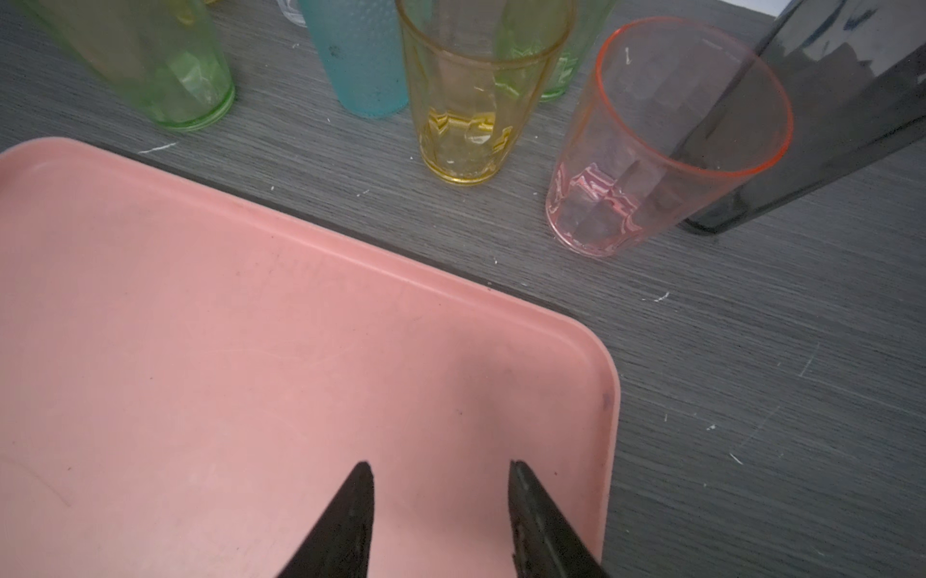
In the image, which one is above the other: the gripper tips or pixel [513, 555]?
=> the gripper tips
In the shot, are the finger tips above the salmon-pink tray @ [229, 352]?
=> no
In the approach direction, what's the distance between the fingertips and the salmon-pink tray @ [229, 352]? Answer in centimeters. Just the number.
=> 8.2
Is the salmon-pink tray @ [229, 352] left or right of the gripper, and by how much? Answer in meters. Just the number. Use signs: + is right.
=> -0.114
